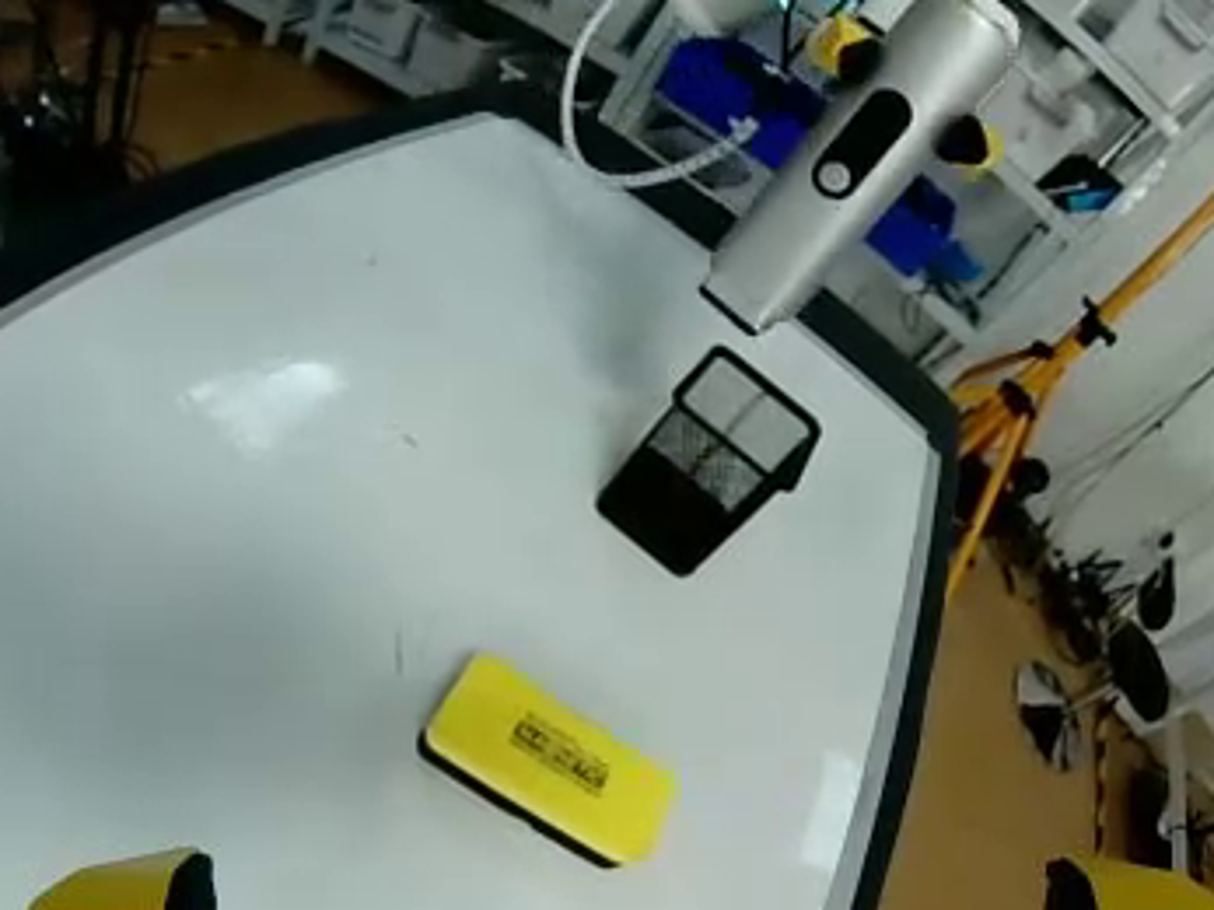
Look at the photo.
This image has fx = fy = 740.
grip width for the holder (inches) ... 2.8
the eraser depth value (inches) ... 12.0
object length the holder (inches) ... 4.7
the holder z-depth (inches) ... 15.0
